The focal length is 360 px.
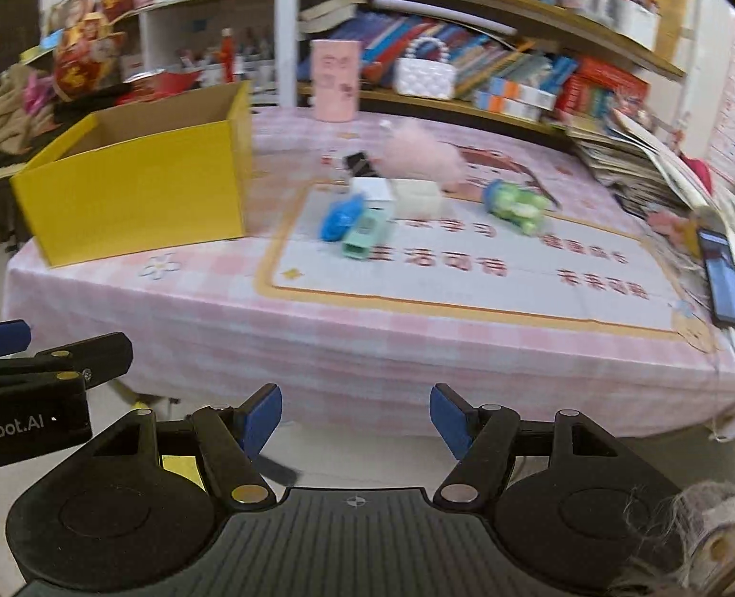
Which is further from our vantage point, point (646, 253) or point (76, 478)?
point (646, 253)

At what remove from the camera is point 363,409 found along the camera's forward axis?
31.5cm

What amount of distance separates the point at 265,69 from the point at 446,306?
2.769ft

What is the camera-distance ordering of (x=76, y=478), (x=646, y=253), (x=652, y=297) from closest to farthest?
(x=76, y=478) < (x=652, y=297) < (x=646, y=253)

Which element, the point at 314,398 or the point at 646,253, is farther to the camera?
the point at 646,253

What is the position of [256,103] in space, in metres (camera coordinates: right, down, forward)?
(-0.267, -0.478, 0.748)

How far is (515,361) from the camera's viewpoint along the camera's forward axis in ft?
0.867

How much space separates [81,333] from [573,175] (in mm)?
820

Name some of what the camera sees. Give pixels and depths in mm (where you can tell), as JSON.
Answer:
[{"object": "blue toy", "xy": [337, 217], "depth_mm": 317}, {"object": "white block", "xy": [417, 195], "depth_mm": 357}, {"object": "printed mat", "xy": [485, 275], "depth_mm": 318}, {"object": "phone", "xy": [724, 283]}, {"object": "yellow cardboard box", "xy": [137, 193], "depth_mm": 259}, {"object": "pink plush", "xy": [421, 152], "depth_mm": 383}]

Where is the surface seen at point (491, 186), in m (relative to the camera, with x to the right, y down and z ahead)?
(0.144, -0.130, 0.382)

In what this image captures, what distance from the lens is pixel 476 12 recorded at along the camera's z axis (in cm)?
58.6

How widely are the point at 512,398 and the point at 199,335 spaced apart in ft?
0.924

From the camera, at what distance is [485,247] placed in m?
0.350

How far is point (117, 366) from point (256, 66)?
917 mm

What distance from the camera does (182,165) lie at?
257 mm

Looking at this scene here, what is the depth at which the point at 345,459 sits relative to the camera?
83.5 centimetres

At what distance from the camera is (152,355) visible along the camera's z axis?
317 mm

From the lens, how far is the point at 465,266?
323 millimetres
